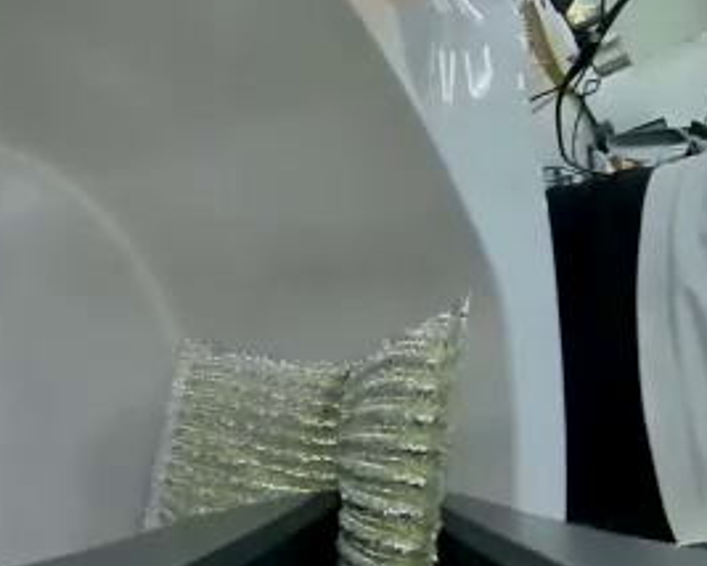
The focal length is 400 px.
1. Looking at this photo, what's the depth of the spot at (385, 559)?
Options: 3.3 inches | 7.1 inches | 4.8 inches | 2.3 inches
3.3 inches
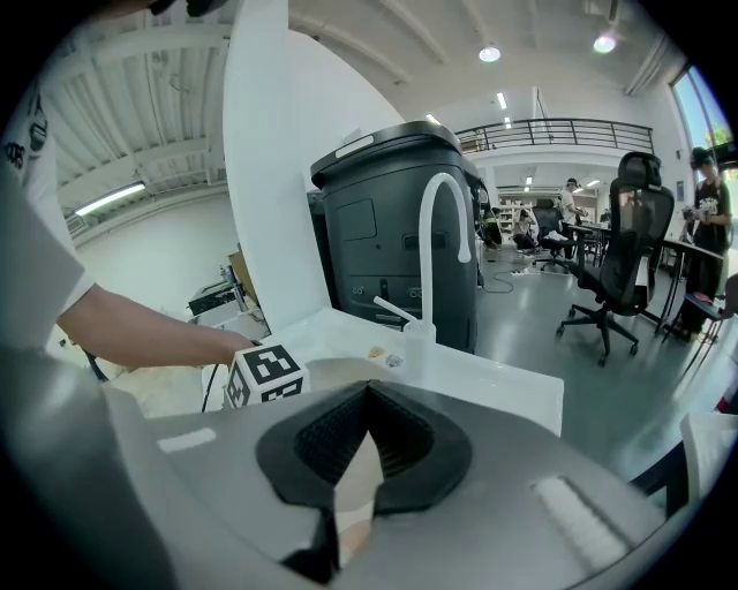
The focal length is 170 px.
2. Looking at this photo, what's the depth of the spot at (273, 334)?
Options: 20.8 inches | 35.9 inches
20.8 inches
